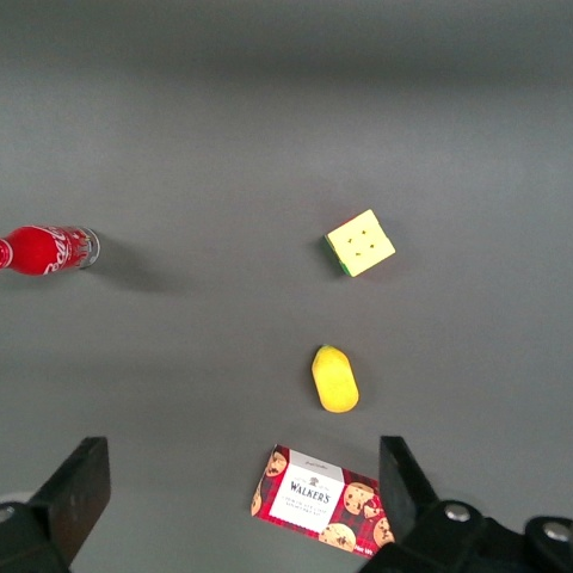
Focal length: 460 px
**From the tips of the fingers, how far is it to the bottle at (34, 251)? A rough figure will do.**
15 inches

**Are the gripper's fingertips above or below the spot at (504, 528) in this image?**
above

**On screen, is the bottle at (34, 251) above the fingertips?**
yes

